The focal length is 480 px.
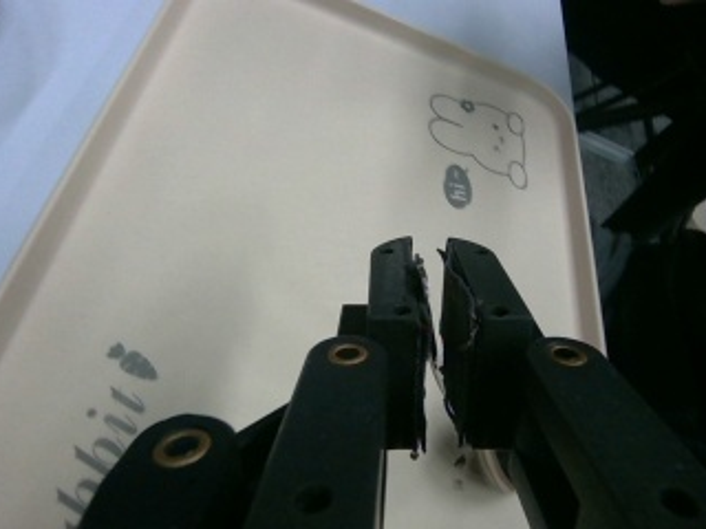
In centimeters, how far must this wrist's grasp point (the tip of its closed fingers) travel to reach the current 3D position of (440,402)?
11.9

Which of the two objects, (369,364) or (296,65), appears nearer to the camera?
(369,364)

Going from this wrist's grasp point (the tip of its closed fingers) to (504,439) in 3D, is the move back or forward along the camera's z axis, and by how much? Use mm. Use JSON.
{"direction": "back", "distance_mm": 32}

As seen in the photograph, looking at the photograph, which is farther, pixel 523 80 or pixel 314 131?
pixel 523 80

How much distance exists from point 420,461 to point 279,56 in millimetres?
233

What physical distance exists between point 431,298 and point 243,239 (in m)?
0.095

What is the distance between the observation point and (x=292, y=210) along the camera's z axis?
0.782ft

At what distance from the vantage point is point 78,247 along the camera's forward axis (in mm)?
198

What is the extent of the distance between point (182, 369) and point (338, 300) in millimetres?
73

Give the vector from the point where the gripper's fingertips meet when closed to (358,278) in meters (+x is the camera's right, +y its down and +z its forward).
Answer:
(-0.014, -0.001, 0.120)

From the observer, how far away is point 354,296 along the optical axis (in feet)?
0.747

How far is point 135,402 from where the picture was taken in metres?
0.180

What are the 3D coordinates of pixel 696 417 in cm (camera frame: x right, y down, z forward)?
(19.6, 8.8, 25.9)

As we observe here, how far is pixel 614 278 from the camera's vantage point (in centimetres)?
38.3

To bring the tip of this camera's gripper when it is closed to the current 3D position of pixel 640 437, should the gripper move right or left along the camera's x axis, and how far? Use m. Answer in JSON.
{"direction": "right", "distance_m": 0.017}

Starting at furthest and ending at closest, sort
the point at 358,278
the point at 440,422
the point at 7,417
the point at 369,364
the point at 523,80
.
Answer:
the point at 523,80, the point at 358,278, the point at 440,422, the point at 7,417, the point at 369,364

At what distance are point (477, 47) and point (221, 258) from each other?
263 mm

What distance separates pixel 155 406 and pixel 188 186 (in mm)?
100

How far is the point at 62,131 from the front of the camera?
0.223 meters

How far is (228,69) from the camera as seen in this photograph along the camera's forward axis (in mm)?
266

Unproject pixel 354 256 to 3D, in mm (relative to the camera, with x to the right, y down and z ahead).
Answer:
(1, -4, 238)

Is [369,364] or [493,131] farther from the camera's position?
[493,131]

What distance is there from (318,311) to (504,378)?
0.147 m

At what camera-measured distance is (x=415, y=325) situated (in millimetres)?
80

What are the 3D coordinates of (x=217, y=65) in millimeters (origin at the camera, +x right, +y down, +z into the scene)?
(-73, -109, 265)

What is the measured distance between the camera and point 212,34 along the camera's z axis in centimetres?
27.4

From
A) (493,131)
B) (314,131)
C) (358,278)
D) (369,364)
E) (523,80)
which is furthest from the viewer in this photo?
(523,80)
